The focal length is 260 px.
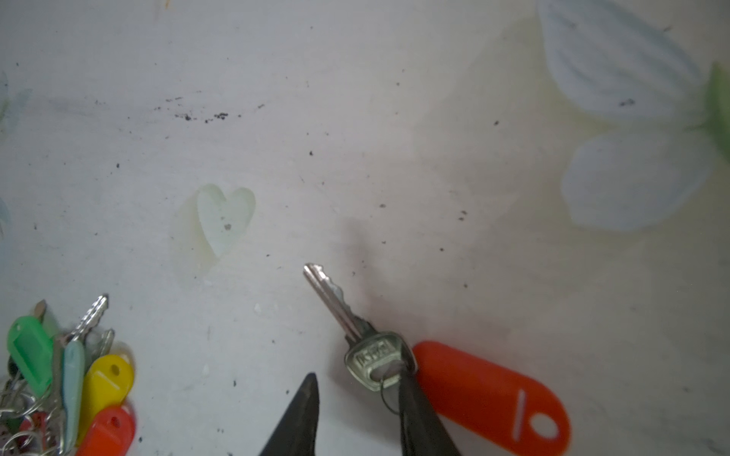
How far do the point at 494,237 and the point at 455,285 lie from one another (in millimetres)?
22

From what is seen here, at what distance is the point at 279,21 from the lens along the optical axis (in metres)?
0.127

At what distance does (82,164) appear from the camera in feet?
0.498

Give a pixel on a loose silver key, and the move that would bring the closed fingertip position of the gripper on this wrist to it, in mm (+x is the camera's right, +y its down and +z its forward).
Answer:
[335, 307], offset (-8, -25, 12)

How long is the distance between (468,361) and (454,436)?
0.084 ft

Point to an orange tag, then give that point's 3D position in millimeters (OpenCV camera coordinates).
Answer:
[486,394], at (46, 51, 90)

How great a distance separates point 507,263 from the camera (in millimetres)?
93

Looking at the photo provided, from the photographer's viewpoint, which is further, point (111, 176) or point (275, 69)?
point (111, 176)

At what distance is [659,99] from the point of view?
0.086 metres

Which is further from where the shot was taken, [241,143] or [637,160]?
[241,143]

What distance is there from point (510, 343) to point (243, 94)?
15.5 centimetres

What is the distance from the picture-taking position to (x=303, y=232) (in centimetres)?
11.3

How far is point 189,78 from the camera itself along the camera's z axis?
0.137 meters

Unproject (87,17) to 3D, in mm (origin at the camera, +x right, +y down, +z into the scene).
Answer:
(-171, -133, 162)

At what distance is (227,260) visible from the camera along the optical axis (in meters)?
0.121

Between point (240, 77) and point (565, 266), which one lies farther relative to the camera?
point (240, 77)

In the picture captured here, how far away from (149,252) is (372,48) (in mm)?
145

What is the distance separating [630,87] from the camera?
0.088m

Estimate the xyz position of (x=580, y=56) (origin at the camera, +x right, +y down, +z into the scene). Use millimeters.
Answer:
(81, -63, 93)
